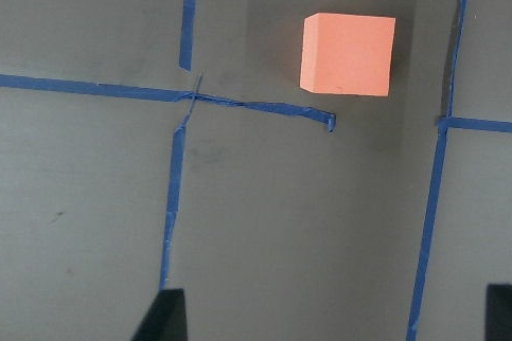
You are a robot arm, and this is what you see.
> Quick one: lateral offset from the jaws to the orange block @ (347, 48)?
right: 2.5 centimetres
